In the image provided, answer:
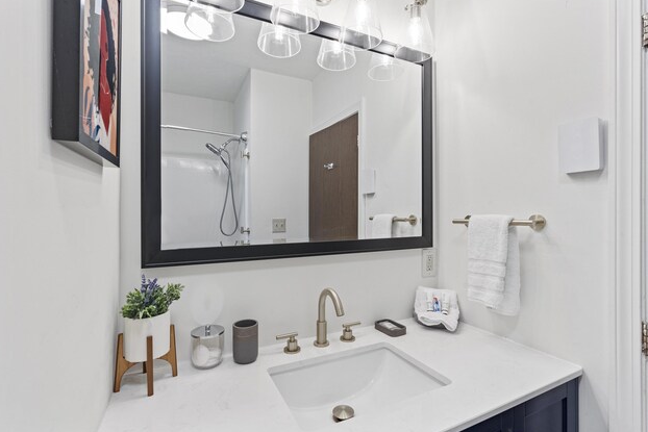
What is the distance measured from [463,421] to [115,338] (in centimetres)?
91

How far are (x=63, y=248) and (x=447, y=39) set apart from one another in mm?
1593

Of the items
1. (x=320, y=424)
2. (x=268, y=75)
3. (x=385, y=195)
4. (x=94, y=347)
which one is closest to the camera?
(x=94, y=347)

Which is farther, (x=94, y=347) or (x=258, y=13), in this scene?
(x=258, y=13)

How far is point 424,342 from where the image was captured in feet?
3.98

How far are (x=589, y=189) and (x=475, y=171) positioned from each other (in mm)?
408

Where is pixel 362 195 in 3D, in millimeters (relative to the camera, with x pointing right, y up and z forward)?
(156, 86, 1366)

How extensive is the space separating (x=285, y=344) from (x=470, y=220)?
0.84 meters

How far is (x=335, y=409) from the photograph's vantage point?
3.39ft

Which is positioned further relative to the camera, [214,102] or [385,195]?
[385,195]

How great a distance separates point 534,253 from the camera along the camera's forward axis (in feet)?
3.79

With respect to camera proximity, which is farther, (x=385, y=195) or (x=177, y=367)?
(x=385, y=195)

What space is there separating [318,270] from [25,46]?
1007mm

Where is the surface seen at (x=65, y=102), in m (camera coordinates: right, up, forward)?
(-0.37, 0.16, 0.47)

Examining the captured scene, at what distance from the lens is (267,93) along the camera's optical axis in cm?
118

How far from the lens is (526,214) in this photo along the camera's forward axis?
3.84 feet

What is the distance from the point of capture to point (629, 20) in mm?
916

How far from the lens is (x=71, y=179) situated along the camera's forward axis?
54 cm

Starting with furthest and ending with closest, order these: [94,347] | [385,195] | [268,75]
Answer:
[385,195] > [268,75] > [94,347]

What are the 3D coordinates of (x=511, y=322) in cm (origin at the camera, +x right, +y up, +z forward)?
(69, -39, 123)

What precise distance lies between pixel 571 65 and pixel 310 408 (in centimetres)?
136

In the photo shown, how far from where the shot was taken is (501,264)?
3.79 feet

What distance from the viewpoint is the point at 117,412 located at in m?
0.79
